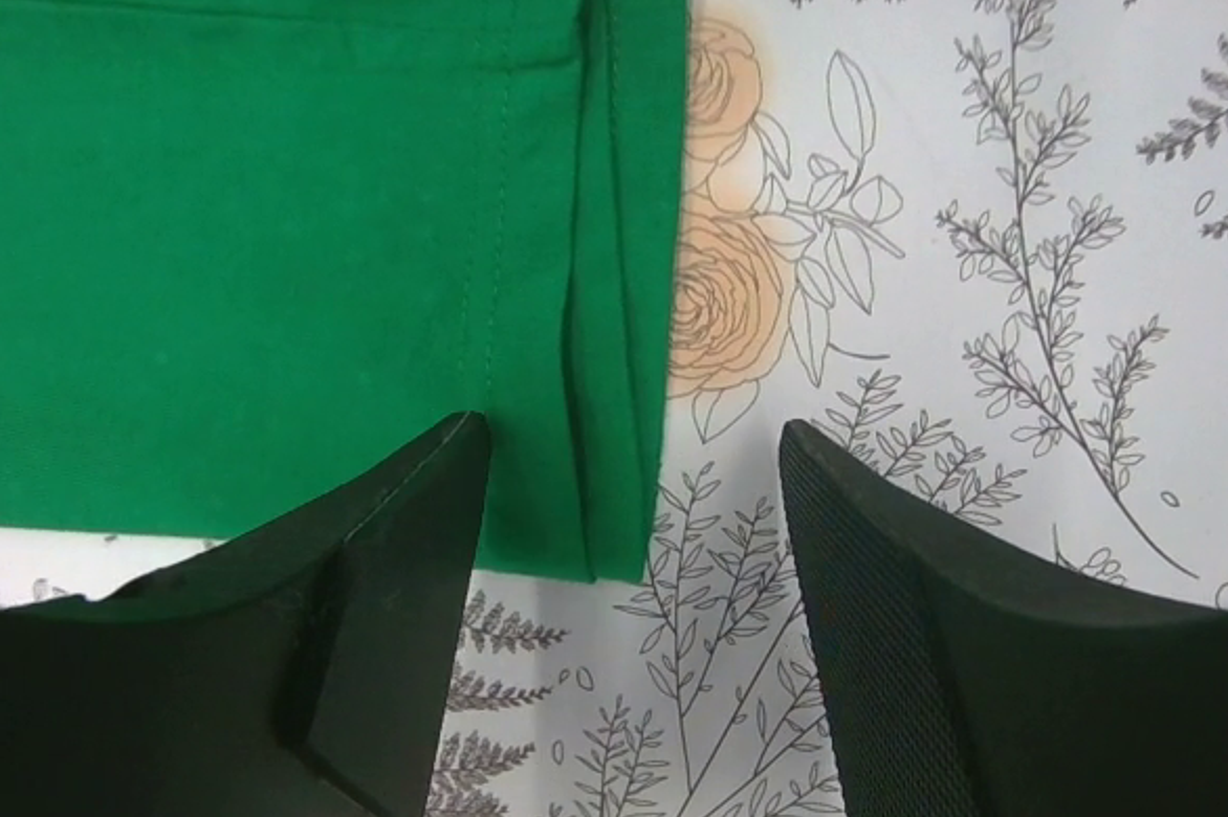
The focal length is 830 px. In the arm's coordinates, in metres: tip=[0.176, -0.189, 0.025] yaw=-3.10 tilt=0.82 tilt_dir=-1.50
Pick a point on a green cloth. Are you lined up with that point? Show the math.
Green cloth: at (332, 112)
Where the gripper would land if lowered straight down: (630, 422)
Error right in the image ≈ -0.059 m
Error up in the image ≈ 0.059 m
Image right, in the arm's axes = (cos(yaw), sin(yaw)) = (cos(-3.10), sin(-3.10)) = (-0.999, -0.042)
Image up, in the arm's axes = (-sin(yaw), cos(yaw)) = (0.042, -0.999)
Move = error right × image right + error up × image up = -0.059 × (-0.999, -0.042) + 0.059 × (0.042, -0.999) = (0.061, -0.056) m
Target = tip + move = (0.176, -0.189) + (0.061, -0.056) = (0.237, -0.245) m
Length of the move = √(0.061² + (-0.056)²) = 0.083 m
Lined up (within 0.02 m)? 0.083 ≥ 0.02, so no
